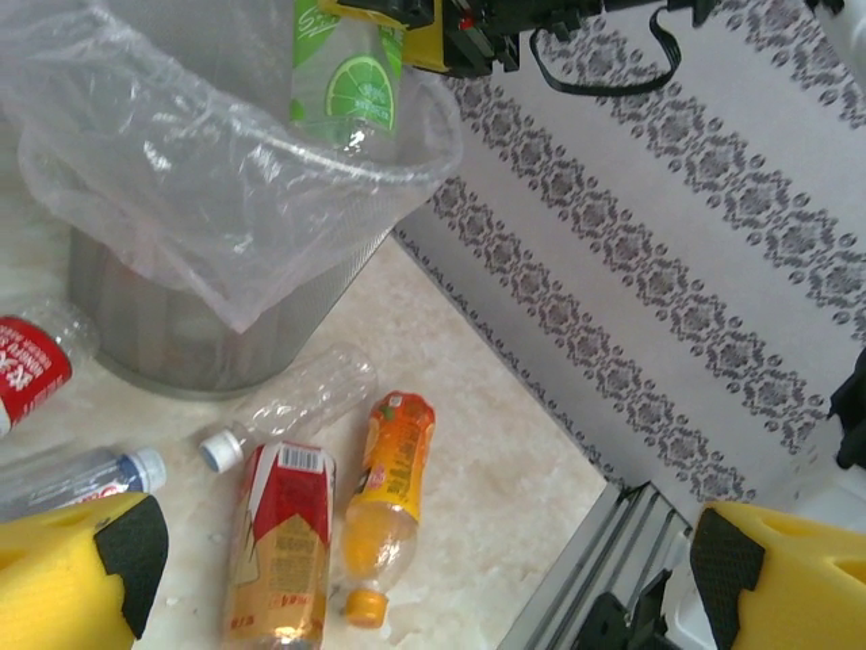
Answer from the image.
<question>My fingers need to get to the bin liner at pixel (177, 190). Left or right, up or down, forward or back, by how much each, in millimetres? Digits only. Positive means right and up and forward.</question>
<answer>[-121, 20, 188]</answer>
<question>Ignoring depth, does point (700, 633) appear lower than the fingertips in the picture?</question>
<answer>yes</answer>
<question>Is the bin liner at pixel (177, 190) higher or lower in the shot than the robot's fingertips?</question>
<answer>higher</answer>
